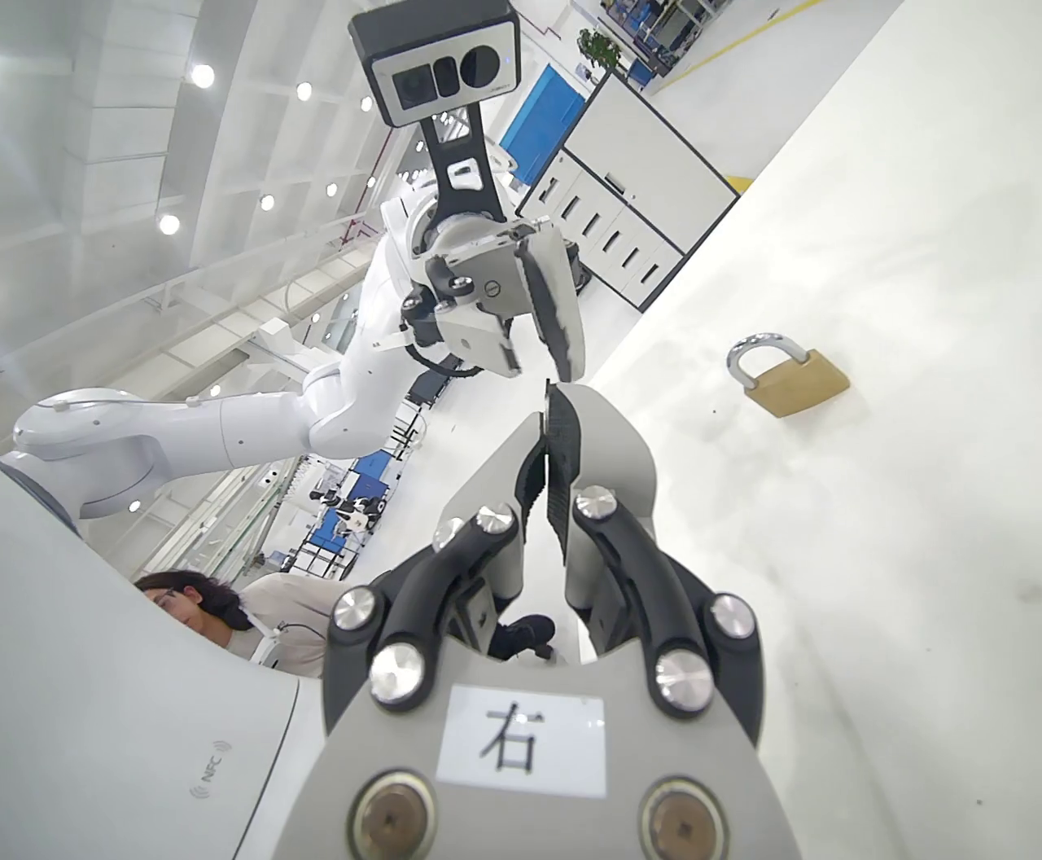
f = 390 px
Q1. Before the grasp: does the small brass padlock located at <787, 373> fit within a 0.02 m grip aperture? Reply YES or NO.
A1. NO.

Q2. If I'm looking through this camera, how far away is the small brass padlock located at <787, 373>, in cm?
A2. Roughly 20.7 cm.

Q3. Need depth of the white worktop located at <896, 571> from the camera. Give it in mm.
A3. Around 142 mm.

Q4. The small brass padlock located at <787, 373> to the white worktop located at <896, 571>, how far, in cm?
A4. About 10.6 cm, straight-line.

